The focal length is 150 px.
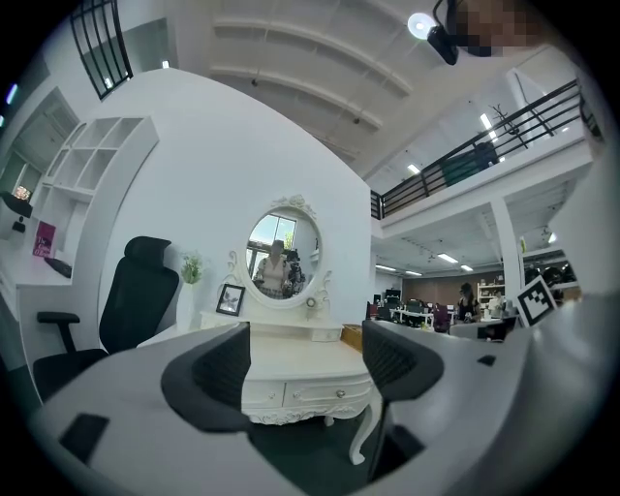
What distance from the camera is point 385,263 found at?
178.72 inches

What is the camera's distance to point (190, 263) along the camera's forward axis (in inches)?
19.02

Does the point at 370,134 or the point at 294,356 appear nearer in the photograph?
the point at 294,356

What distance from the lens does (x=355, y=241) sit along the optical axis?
1.095 meters

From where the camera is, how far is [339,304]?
3.074 ft

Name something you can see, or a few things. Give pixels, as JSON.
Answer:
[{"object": "drawers", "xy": [308, 393]}]

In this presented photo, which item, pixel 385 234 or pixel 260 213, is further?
pixel 385 234

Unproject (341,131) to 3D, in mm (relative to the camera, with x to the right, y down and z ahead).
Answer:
(1020, -3790, 3900)

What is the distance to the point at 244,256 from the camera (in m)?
0.771

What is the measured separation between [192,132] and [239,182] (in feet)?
2.338

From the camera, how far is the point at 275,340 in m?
0.642

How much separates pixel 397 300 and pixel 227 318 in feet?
18.577

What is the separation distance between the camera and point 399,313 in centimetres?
435.6

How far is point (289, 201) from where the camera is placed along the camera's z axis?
2.982 ft

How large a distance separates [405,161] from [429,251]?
3327 millimetres

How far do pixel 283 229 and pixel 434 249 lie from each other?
4.561 metres

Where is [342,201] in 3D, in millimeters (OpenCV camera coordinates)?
(261, -376, 1122)

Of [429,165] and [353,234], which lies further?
[429,165]
